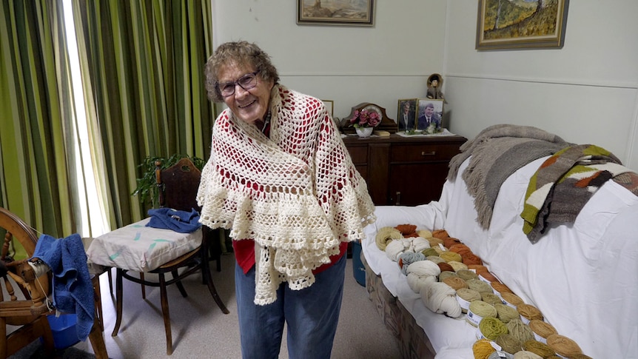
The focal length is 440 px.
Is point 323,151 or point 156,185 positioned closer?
point 323,151

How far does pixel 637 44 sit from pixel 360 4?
1.80 m

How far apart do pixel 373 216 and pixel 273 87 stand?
1.66 ft

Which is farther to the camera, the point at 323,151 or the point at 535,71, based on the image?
the point at 535,71

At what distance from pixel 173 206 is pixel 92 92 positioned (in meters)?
0.95

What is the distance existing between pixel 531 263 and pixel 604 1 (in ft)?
3.91

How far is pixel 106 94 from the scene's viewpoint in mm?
2727

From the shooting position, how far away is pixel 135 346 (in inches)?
85.3

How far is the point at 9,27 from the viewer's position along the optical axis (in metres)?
2.45

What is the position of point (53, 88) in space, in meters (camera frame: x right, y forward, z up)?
(-1.59, 2.62, 0.54)

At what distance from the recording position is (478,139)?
2428mm

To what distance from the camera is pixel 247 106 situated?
3.98ft

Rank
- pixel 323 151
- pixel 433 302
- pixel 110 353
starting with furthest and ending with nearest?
pixel 110 353 > pixel 433 302 > pixel 323 151

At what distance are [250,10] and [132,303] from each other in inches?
79.7

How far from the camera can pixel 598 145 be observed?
201 cm

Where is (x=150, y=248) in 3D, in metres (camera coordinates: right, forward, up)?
(-0.79, 2.05, -0.32)

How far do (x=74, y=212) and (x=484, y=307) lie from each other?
8.39 feet

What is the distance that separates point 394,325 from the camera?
211 cm

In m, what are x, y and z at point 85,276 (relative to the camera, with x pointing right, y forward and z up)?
(-0.88, 1.64, -0.36)

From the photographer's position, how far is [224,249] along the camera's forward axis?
3193 millimetres

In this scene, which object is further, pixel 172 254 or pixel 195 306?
pixel 195 306

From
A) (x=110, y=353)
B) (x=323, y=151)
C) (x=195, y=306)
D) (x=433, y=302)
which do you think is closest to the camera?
(x=323, y=151)

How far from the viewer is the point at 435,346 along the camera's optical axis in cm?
165
